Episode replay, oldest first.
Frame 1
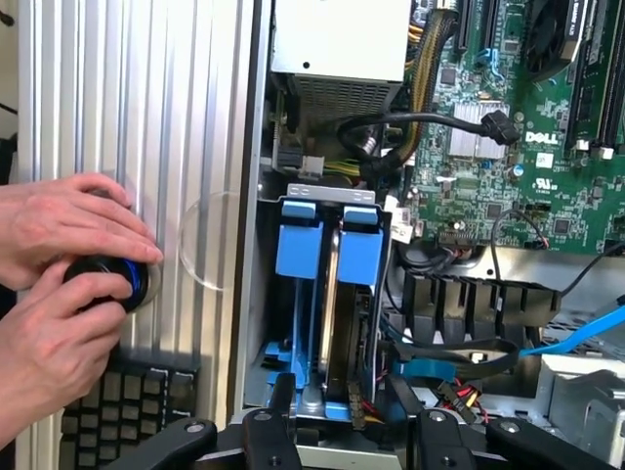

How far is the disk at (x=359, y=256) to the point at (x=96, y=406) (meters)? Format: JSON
{"estimate_m": 0.306}

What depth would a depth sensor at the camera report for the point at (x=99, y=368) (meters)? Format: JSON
{"estimate_m": 0.322}

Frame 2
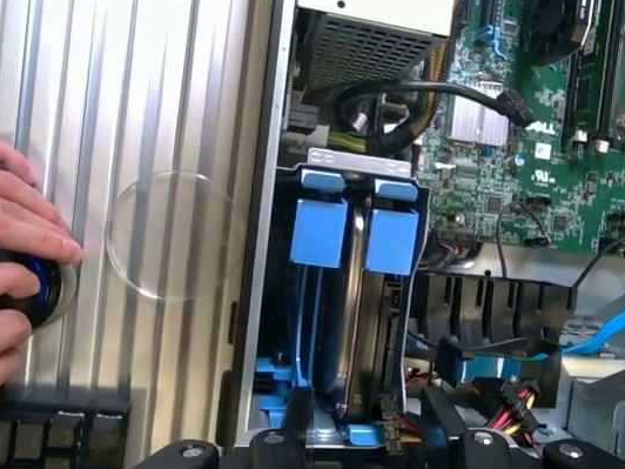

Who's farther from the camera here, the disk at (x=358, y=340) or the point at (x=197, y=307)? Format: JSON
{"estimate": "point at (x=197, y=307)"}

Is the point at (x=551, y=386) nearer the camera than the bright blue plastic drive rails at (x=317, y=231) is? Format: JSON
{"estimate": false}

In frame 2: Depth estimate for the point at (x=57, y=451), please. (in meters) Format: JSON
{"estimate_m": 0.305}

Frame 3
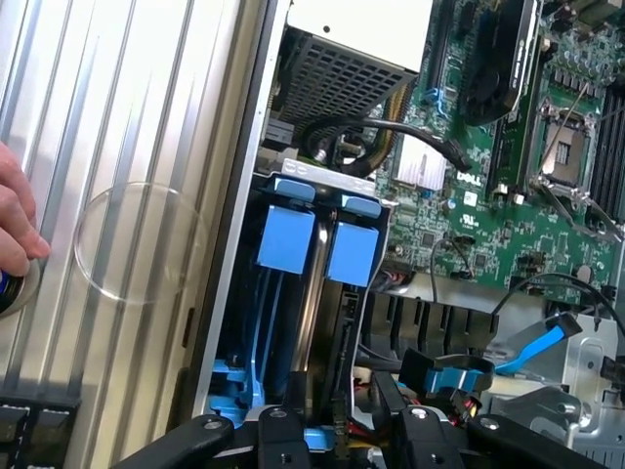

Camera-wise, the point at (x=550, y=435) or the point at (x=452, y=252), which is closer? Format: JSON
{"estimate": "point at (x=550, y=435)"}

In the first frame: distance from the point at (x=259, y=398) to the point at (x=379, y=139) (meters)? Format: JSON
{"estimate_m": 0.226}

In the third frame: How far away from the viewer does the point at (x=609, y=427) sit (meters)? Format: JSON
{"estimate_m": 0.292}

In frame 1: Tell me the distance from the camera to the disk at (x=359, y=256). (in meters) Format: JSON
{"estimate_m": 0.197}

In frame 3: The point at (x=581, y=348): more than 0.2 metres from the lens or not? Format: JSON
{"estimate": true}

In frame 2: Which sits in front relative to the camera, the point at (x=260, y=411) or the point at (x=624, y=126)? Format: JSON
{"estimate": "point at (x=260, y=411)"}

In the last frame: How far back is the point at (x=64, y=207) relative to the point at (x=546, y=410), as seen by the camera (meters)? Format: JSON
{"estimate_m": 0.064}

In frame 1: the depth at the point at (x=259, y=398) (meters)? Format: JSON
{"estimate_m": 0.214}

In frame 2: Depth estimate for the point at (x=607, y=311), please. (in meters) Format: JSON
{"estimate_m": 0.322}

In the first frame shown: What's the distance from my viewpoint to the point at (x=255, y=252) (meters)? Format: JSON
{"estimate_m": 0.194}

